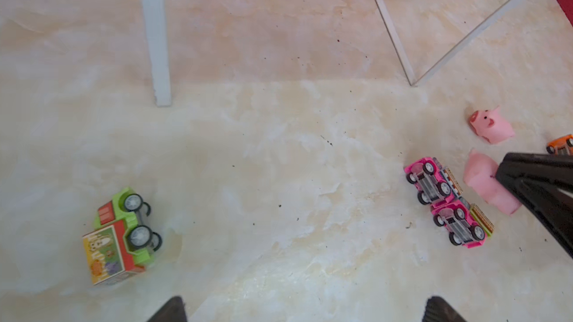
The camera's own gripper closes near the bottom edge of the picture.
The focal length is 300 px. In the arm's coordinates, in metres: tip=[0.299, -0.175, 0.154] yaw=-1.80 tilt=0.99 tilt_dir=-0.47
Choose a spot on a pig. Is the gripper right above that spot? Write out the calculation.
Pig: at (480, 169)
Going straight down, the gripper lands at: (241, 307)
Error right in the image ≈ 0.143 m
Error up in the image ≈ 0.079 m
Image right, in the arm's axes = (cos(yaw), sin(yaw)) = (cos(-1.80), sin(-1.80)) = (-0.227, -0.974)
Image up, in the arm's axes = (-sin(yaw), cos(yaw)) = (0.974, -0.227)
Move = error right × image right + error up × image up = 0.143 × (-0.227, -0.974) + 0.079 × (0.974, -0.227) = (0.044, -0.157) m
New position = tip + move = (0.299, -0.175) + (0.044, -0.157) = (0.343, -0.332) m
Distance to move = √(0.044² + (-0.157)²) = 0.163 m
Lined up (within 0.02 m)? 0.163 ≥ 0.02, so no
